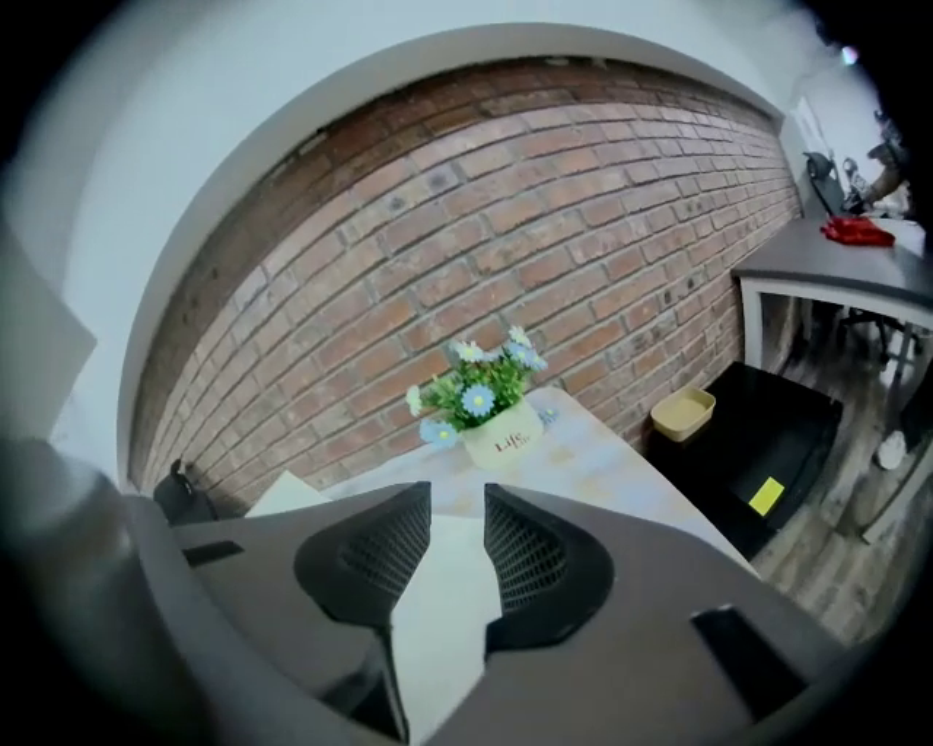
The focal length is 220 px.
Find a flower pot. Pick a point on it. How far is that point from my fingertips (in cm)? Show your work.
Where the fingertips would meet: at (450, 478), depth ≈ 10.7 cm
Flower pot: at (503, 439), depth ≈ 29.5 cm
Ahead = object depth − fingertip depth = 29.5 − 10.7 = 18.8 cm
Right of the fingertips ≈ 6.2 cm
Down from the fingertips ≈ 3.6 cm
Straight-line distance = √(ahead² + right² + down²) = √(18.8² + 6.2² + 3.6²) = 20.1 cm
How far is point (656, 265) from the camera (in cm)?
38.4
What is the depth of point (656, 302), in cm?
40.8
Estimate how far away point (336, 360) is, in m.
0.412
